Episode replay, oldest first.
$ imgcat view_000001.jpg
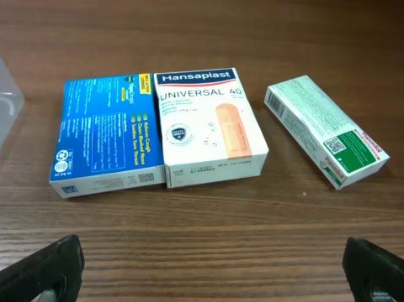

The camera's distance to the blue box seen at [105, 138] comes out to 22.0 cm.
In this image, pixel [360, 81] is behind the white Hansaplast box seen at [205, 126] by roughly 11.1 cm.
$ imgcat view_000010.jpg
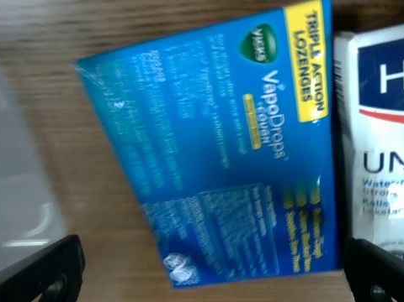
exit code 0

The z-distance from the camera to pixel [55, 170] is 14.8 cm.
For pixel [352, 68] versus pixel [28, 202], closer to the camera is pixel [352, 68].
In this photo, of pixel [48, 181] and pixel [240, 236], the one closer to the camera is pixel [240, 236].
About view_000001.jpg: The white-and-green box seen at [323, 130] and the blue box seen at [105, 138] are 18.5 cm apart.
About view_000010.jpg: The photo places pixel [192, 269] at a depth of 12.5 cm.
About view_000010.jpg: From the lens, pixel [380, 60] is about 7.3 cm away.
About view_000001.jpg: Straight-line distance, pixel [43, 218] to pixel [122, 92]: 12.0 cm.
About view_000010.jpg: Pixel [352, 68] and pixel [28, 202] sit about 17.1 cm from each other.
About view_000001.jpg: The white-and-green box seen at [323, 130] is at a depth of 23.6 cm.
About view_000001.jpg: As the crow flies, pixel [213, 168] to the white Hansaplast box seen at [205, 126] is 3.5 cm.
